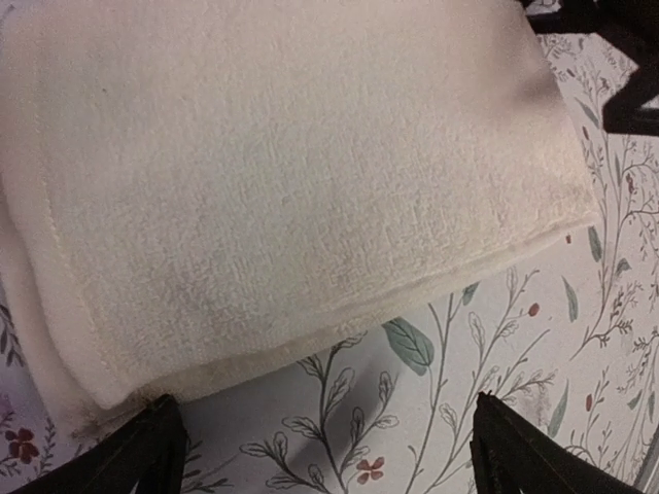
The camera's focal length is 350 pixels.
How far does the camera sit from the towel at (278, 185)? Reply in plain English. Relative to the camera, the towel at (278, 185) sits at a depth of 0.109 m.
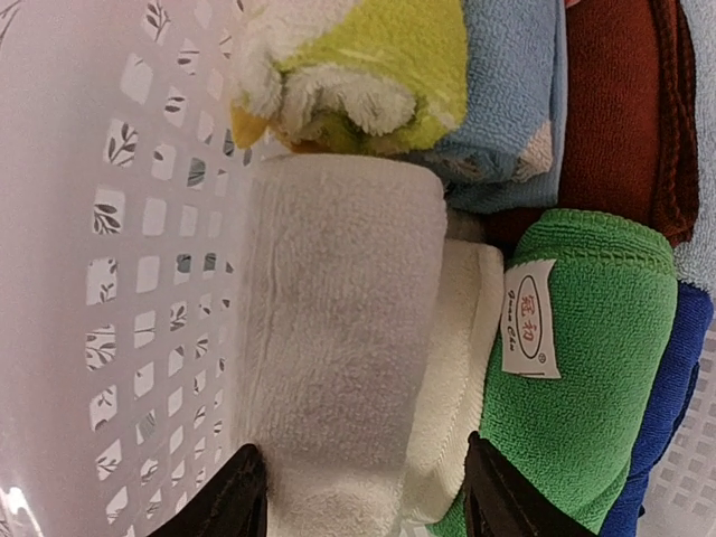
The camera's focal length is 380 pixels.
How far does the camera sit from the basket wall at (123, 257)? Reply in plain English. Relative to the camera, the basket wall at (123, 257) sits at a depth of 0.052 m.
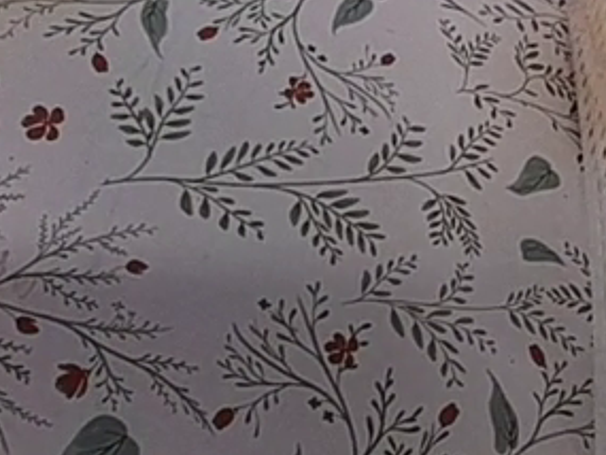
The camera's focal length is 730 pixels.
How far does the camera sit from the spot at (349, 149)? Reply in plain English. Relative to the camera, the spot at (349, 149) sits at a depth of 0.300 m.
